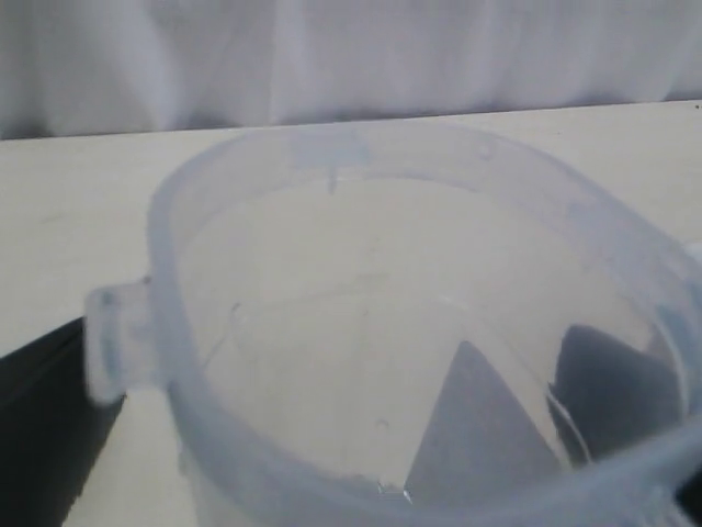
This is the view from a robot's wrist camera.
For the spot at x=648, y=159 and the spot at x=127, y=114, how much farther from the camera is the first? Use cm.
8.0 centimetres

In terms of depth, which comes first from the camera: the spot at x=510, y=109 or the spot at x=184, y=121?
the spot at x=184, y=121

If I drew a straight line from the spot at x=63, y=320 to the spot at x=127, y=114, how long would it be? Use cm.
22.4 centimetres

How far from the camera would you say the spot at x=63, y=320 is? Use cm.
27.7 centimetres

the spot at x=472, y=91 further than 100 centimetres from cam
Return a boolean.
false

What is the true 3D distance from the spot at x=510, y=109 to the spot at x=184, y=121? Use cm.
34.9 centimetres

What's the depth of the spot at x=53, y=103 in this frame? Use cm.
42.2 centimetres

